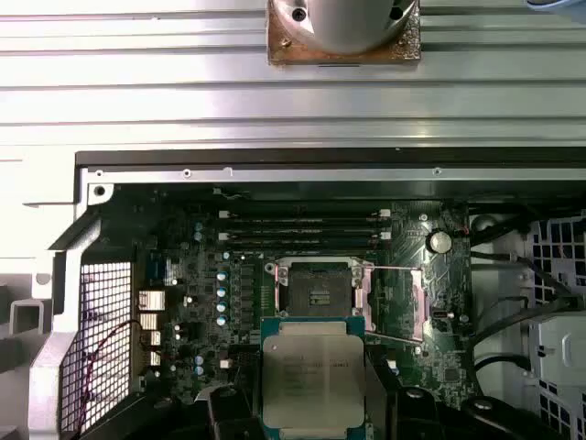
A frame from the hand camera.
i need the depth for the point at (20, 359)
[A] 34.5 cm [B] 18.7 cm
[A] 34.5 cm

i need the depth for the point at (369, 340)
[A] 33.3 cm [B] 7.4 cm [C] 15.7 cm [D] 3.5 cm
[A] 33.3 cm

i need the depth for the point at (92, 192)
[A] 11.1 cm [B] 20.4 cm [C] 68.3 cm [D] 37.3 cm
[B] 20.4 cm

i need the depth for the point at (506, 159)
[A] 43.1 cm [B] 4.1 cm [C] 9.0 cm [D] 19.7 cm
[D] 19.7 cm

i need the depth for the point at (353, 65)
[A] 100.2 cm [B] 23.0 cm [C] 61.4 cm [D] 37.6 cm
[D] 37.6 cm

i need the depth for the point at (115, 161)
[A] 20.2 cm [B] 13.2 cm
[A] 20.2 cm

